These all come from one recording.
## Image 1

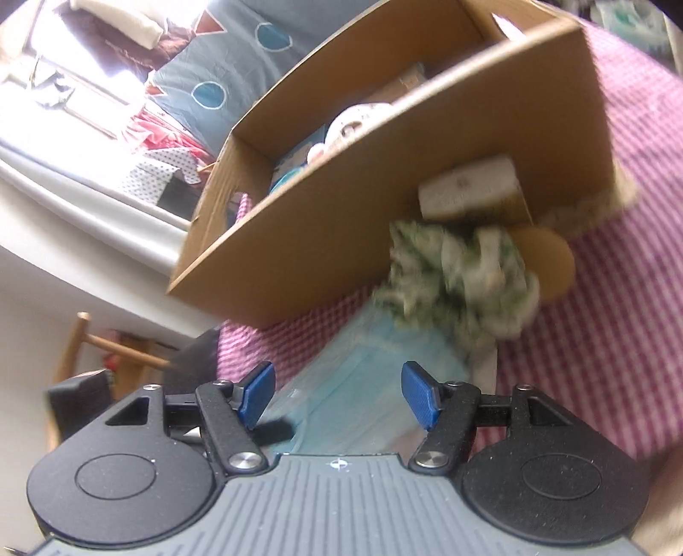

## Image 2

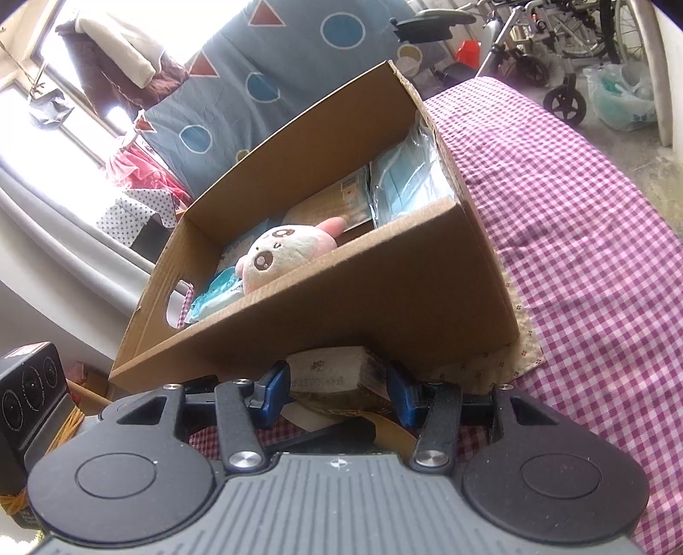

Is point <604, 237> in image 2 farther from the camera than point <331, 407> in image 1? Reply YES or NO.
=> NO
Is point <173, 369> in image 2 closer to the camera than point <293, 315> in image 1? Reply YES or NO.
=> YES
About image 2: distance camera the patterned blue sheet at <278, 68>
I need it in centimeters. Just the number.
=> 130.0
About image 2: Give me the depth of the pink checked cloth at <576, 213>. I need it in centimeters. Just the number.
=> 18.0
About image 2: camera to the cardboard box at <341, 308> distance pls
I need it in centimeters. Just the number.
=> 14.1
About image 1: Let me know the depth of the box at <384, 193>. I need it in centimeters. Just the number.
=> 17.7
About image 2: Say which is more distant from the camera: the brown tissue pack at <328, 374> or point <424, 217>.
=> brown tissue pack at <328, 374>
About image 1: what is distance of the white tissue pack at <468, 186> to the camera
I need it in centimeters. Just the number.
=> 14.6
